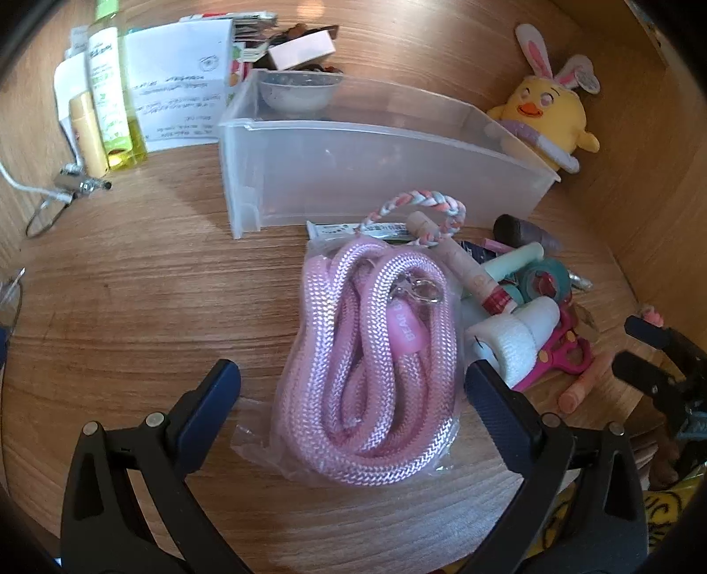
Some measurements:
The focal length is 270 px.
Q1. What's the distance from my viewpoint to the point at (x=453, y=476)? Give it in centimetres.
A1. 10.1 cm.

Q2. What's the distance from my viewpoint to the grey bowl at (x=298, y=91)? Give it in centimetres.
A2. 21.5 cm.

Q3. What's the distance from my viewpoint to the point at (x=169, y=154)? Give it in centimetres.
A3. 20.9 cm.

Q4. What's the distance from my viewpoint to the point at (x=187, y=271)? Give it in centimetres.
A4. 13.9 cm.

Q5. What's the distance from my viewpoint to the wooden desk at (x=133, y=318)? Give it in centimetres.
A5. 11.4 cm.

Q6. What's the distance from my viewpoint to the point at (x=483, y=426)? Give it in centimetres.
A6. 11.8 cm.

